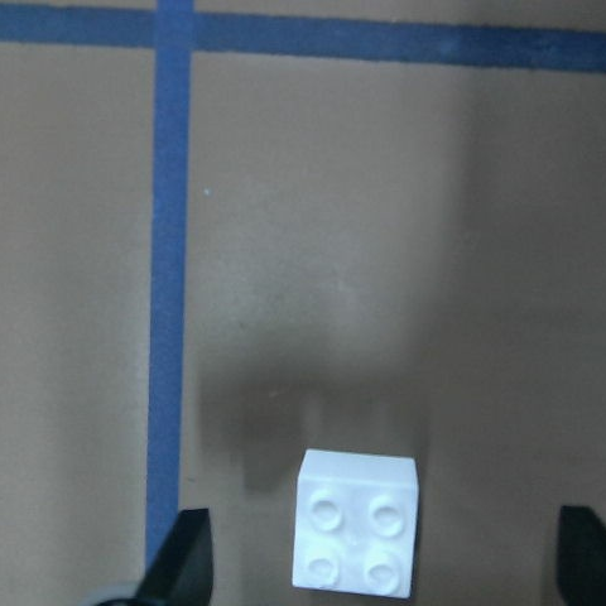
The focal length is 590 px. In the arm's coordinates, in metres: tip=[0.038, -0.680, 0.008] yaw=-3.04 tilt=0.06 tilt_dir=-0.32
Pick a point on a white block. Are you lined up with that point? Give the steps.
White block: at (357, 499)
Where the gripper would land: (388, 515)
Gap right in the image ≈ -0.008 m
Gap up in the image ≈ 0.006 m
Image right, in the arm's axes = (cos(yaw), sin(yaw)) = (cos(-3.04), sin(-3.04)) = (-0.995, -0.101)
Image up, in the arm's axes = (-sin(yaw), cos(yaw)) = (0.101, -0.995)
Move = gap right × image right + gap up × image up = -0.008 × (-0.995, -0.101) + 0.006 × (0.101, -0.995) = (0.009, -0.005) m
New position = tip + move = (0.038, -0.680) + (0.009, -0.005) = (0.047, -0.685) m
Distance to move = √(0.009² + (-0.005)²) = 0.010 m
Lined up (within 0.02 m)? 0.010 < 0.02, so yes
